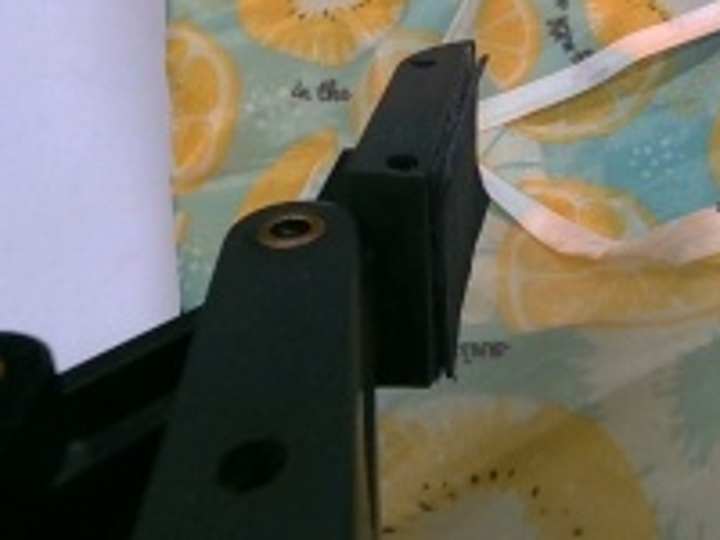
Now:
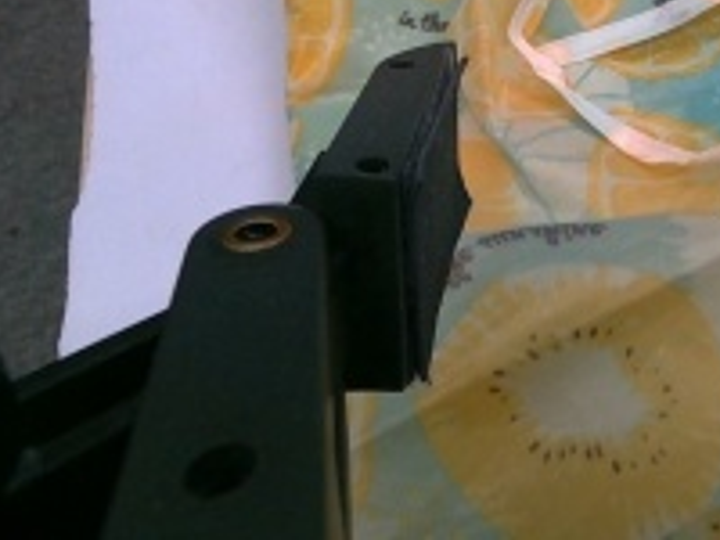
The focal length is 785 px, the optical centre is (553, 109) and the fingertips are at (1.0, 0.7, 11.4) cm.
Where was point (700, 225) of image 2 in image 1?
[610, 340]
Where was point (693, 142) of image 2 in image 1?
[610, 215]
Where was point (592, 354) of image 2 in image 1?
[493, 499]
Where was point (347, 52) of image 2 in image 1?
[236, 131]
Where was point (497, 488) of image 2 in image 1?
out of view
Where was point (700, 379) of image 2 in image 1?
[614, 517]
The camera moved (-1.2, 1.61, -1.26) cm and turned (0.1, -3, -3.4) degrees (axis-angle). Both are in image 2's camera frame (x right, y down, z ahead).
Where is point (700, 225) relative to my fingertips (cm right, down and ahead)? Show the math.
Match in image 1: (610, 340)
Lens distortion: small
Without the rotation = (610, 340) rotated by (-0.1, 3, 3.4) degrees = (638, 347)
Disparity in y = 347 - 225 = 122 px
Pixels from centre = 347 - 109 = 238 px
Depth = (focal length · move down - pixels from centre · move ahead) / disparity = (785 · 1.61 - 238 · (-1.26)) / 122 = (1263.85 - (-299.88)) / 122 = 1563.73 / 122 = 12.8 cm
Right of the camera = (x - centre x) · depth / focal length = (700 - 553) · 12.8 / 785 = 2.4 cm
Down from the camera = (y - centre y) · depth / focal length = (225 - 109) · 12.8 / 785 = 1.9 cm
Offset = (right, down, depth) - fingertips = (2.4, 1.9, 12.8) - (1.0, 0.7, 11.4) = (1.4, 1.2, 1.4) cm
Would closing now pinch that exact spot? maybe
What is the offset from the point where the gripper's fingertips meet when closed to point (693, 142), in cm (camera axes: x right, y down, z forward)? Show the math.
Match in image 1: (610, 215)
Lens distortion: small
Without the rotation = (610, 215) rotated by (-0.1, 3, 3.4) degrees = (645, 221)
Disparity in y = 221 - 142 = 79 px
Pixels from centre = 221 - 109 = 112 px
Depth = (focal length · move down - pixels from centre · move ahead) / disparity = (785 · 1.61 - 112 · (-1.26)) / 79 = (1263.85 - (-141.12)) / 79 = 1404.97 / 79 = 17.8 cm
Right of the camera = (x - centre x) · depth / focal length = (693 - 553) · 17.8 / 785 = 3.2 cm
Down from the camera = (y - centre y) · depth / focal length = (142 - 109) · 17.8 / 785 = 0.7 cm
Offset = (right, down, depth) - fingertips = (3.2, 0.7, 17.8) - (1.0, 0.7, 11.4) = (2.2, 0.0, 6.4) cm
Would closing now pinch that exact spot? no
